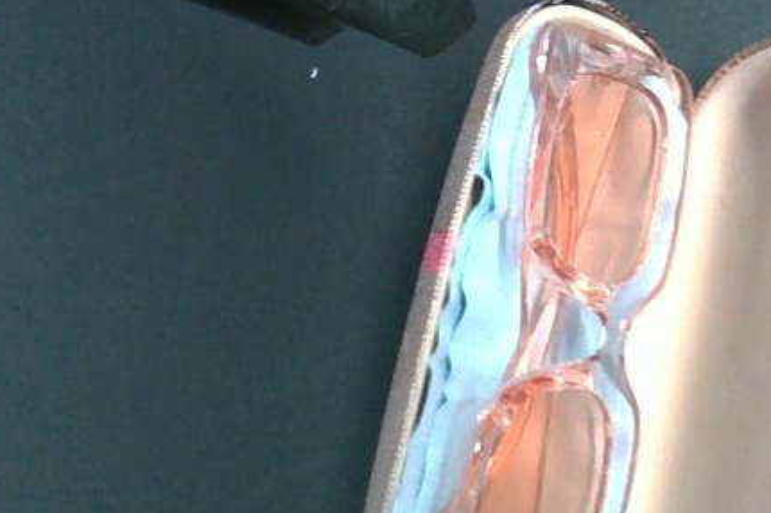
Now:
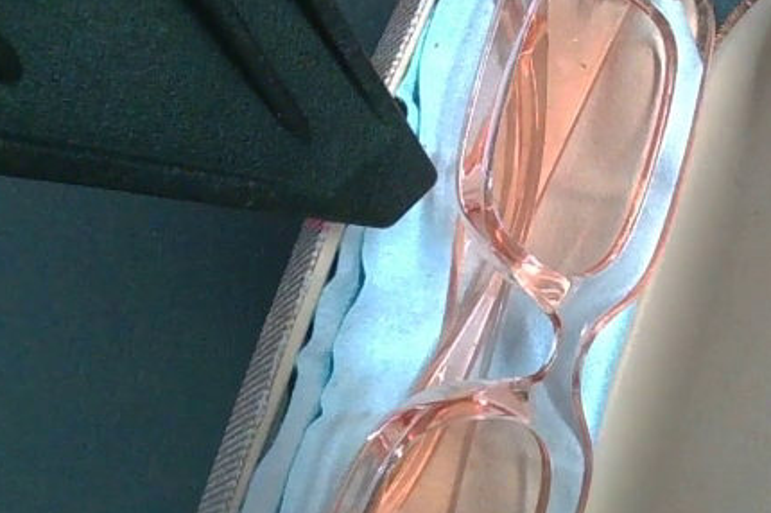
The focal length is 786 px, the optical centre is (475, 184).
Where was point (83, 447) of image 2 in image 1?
[267, 430]
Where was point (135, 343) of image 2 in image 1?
[303, 351]
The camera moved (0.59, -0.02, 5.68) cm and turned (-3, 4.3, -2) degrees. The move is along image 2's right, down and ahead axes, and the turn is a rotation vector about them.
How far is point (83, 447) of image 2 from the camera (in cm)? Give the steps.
Same point in image 1: (267, 430)
Lens distortion: small
With the camera's turn undone = (267, 430) rotated by (3, -4.3, 2) degrees = (198, 382)
Disparity in x = 198 - 83 = 115 px
Pixels from centre = 198 - 475 = -277 px
Depth = (focal length * move right - pixels from centre * move ahead) / disparity = (786 * 0.59 - (-277) * 5.68) / 115 = (463.74 - (-1573.36)) / 115 = 2037.1 / 115 = 17.7 cm
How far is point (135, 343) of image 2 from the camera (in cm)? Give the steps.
Same point in image 1: (303, 351)
Lens distortion: small
With the camera's turn undone = (303, 351) rotated by (3, -4.3, 2) degrees = (237, 304)
Disparity in x = 237 - 135 = 102 px
Pixels from centre = 237 - 475 = -238 px
Depth = (focal length * move right - pixels from centre * move ahead) / disparity = (786 * 0.59 - (-238) * 5.68) / 102 = (463.74 - (-1351.84)) / 102 = 1815.58 / 102 = 17.8 cm
